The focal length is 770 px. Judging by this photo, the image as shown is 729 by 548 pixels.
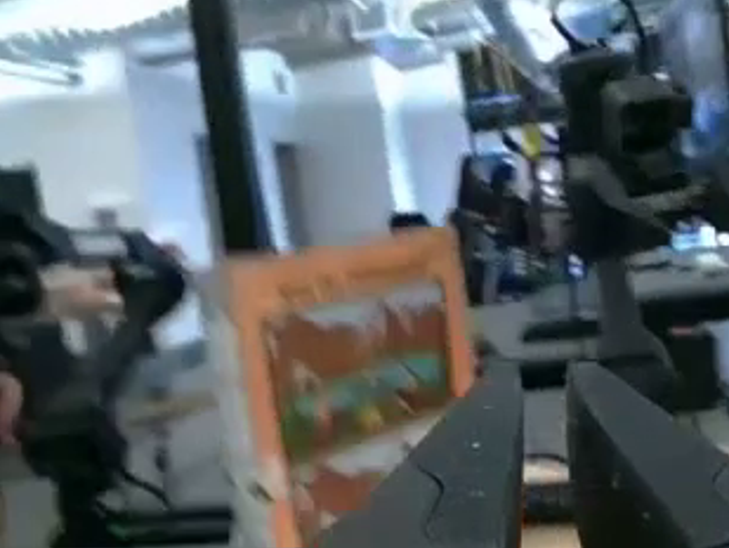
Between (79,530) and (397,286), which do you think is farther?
(79,530)

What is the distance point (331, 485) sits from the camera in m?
0.595

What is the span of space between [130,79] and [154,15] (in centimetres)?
47.6

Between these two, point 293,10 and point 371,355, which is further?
point 293,10

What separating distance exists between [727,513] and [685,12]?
55.72 inches

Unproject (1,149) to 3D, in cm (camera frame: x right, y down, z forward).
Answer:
(-245.6, -85.6, 565.8)

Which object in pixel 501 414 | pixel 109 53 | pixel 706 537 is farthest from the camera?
pixel 109 53

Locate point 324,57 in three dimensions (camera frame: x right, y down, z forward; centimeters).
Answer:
(-29.3, -170.3, 613.4)

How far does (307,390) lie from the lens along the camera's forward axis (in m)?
0.584

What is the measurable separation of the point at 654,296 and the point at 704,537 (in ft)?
3.805

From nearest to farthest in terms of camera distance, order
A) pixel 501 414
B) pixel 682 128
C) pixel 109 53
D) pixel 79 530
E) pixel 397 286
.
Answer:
pixel 501 414, pixel 682 128, pixel 397 286, pixel 79 530, pixel 109 53

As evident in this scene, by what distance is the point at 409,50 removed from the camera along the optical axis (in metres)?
6.112

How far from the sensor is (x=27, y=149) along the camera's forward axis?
5643mm

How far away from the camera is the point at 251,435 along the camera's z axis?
1.842ft

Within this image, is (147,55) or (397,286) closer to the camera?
(397,286)

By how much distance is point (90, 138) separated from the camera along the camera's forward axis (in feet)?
18.451

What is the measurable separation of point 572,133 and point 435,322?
0.629 feet

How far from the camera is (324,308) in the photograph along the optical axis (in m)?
0.590

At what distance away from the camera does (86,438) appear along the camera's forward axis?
2.889ft

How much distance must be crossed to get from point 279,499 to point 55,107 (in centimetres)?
561.2

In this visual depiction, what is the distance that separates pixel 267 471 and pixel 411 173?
18.707ft

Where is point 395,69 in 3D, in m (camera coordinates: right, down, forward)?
(0.263, -1.629, 6.129)

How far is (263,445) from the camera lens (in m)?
0.566
